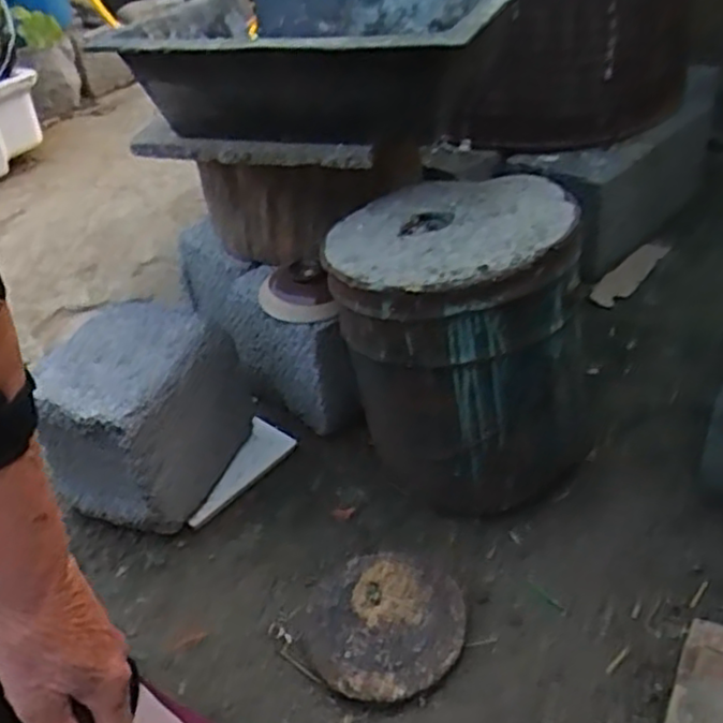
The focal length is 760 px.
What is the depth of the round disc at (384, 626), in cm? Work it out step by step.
Opposite edges: (303, 626), (465, 626)
True size ≈ 17.7 cm
Apparent size = 465 - 303 = 162 px
Depth = focal length * true size / apparent size = 760 * 17.7 / 162 = 83.0 cm
